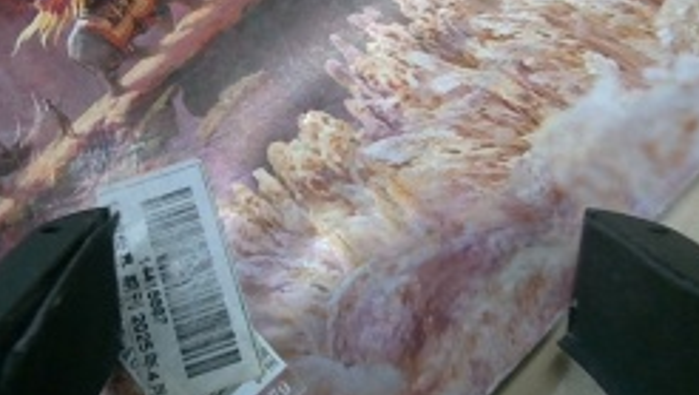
How far does the white barcode sticker at column 191, row 291 sit from point column 586, row 277? Use inches.
2.5

Depth reading at point column 370, row 319? Use inches.
4.3

Depth check: which is nearer the camera, point column 41, row 251 or point column 225, row 61?
point column 41, row 251

Between point column 225, row 61 and point column 646, row 1, what's the distance? Use inches.
3.4

What is the distance between the camera and the white barcode sticker at column 191, row 291? Use inches.
4.2

Give the 3D distance separating point column 41, row 251 and point column 166, row 296. Use inches.
1.3

What's the spatial distance between point column 370, row 319 and point column 316, row 86? Use inches.
1.8

